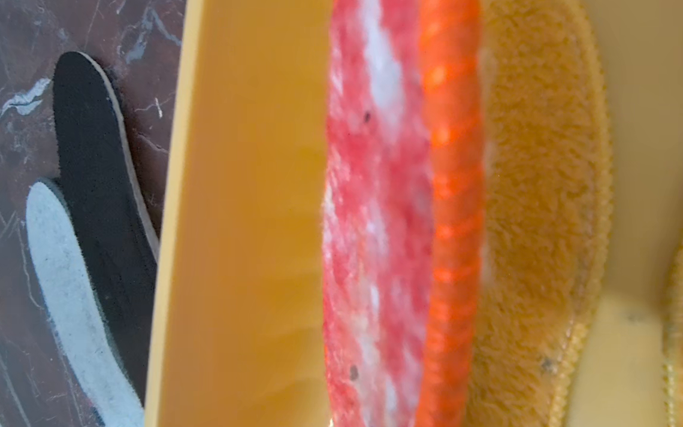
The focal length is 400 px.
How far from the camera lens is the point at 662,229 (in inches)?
3.95

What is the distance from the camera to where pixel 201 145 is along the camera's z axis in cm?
11.8

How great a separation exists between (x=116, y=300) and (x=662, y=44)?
29.4 cm

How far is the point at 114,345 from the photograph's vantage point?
273 millimetres

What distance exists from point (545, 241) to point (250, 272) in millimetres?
94

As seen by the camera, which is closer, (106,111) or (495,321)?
(495,321)

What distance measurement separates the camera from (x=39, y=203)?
329 millimetres

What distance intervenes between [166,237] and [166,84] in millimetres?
153

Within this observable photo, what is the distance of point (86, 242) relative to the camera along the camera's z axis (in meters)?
0.287

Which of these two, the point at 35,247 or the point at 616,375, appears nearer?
the point at 616,375

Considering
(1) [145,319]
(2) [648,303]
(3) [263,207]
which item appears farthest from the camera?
(1) [145,319]

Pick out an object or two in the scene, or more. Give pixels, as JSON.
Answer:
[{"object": "red-orange mottled insole", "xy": [383, 166]}]

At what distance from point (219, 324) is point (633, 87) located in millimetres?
141

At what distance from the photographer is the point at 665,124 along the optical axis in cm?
9.9

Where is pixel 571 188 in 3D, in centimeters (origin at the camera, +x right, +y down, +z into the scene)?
(6.6, -0.7, 10.8)

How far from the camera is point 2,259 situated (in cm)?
39.5

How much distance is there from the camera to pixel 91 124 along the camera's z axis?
0.280 metres

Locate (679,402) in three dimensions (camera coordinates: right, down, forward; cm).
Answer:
(9.1, 4.8, 9.7)
